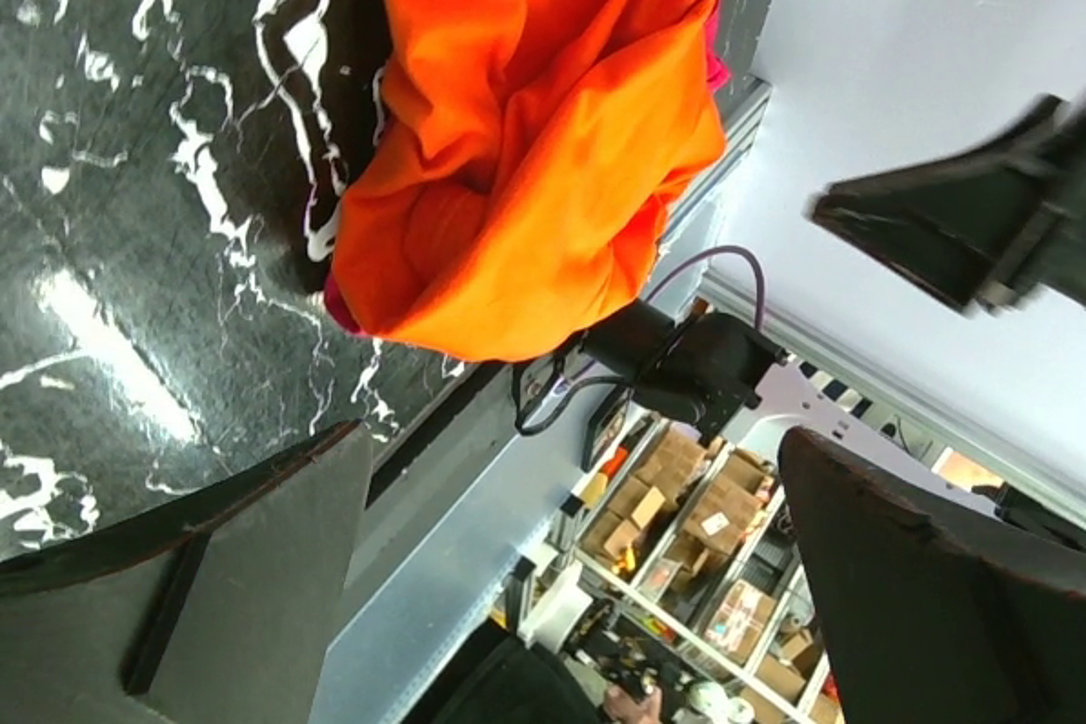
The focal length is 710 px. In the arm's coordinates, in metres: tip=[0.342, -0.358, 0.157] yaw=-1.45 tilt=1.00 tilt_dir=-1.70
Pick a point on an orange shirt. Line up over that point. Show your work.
Orange shirt: at (512, 117)
Spot straight below the gripper: (138, 150)
Offset right in the picture ≈ 0.100 m
Offset up in the picture ≈ -0.044 m (as if seen from straight overhead; perspective puts the point's pixel above the landing spot)
Picture right, in the arm's axes = (cos(yaw), sin(yaw)) = (cos(-1.45), sin(-1.45)) = (0.121, -0.993)
Picture up, in the arm's axes = (-sin(yaw), cos(yaw)) = (0.993, 0.121)
Move = offset right × picture right + offset up × picture up = 0.100 × (0.121, -0.993) + (-0.044) × (0.993, 0.121) = (-0.032, -0.105) m
Goal = tip + move = (0.342, -0.358) + (-0.032, -0.105) = (0.310, -0.463) m
Length of the move = √((-0.032)² + (-0.105)²) = 0.110 m
Lined up already (within 0.02 m)? 0.110 ≥ 0.02, so no
